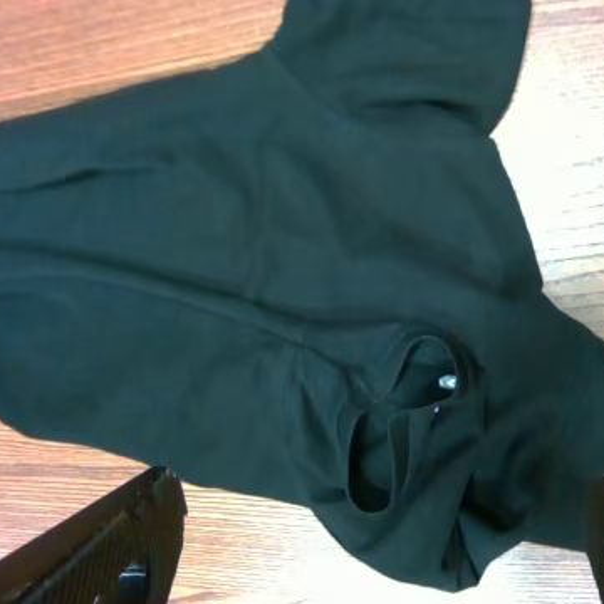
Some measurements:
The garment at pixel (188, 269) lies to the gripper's left.
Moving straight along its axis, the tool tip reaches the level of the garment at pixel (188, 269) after 11 in.
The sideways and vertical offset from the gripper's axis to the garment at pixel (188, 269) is 5 in to the left and 3 in down.
